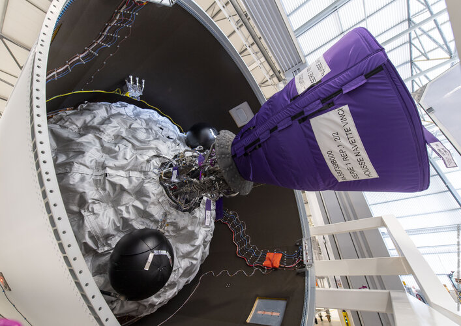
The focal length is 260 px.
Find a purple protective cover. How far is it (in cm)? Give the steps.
Pixel: (369, 111)
Edge pixels: (232, 152), (414, 105)
Size in the image = sqrt((414 - 232)^2 + (152 - 105)^2) = 188 px
True size: about 187.1 cm
Distance = focal length * true size / size in the image = 260 * 187.1 / 188 = 258.8 cm
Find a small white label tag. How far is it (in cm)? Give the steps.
Pixel: (342, 145)
Edge pixels: (325, 113), (360, 179)
Size in the image = sqrt((360 - 325)^2 + (179 - 113)^2) = 75 px
True size: about 75.4 cm
Distance = focal length * true size / size in the image = 260 * 75.4 / 75 = 261.4 cm
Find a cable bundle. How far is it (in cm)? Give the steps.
Pixel: (253, 250)
Edge pixels: (220, 220), (295, 268)
Size in the image = sqrt((295 - 220)^2 + (268 - 220)^2) = 89 px
True size: about 163.9 cm
Distance = focal length * true size / size in the image = 260 * 163.9 / 89 = 478.8 cm
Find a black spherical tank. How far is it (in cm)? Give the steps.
Pixel: (141, 264)
Edge pixels: (123, 295), (159, 231)
Size in the image = sqrt((159 - 123)^2 + (295 - 231)^2) = 73 px
True size: about 95.6 cm
Distance = focal length * true size / size in the image = 260 * 95.6 / 73 = 340.5 cm
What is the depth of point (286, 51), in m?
6.77
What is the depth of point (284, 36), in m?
6.31
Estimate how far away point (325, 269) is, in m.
4.57
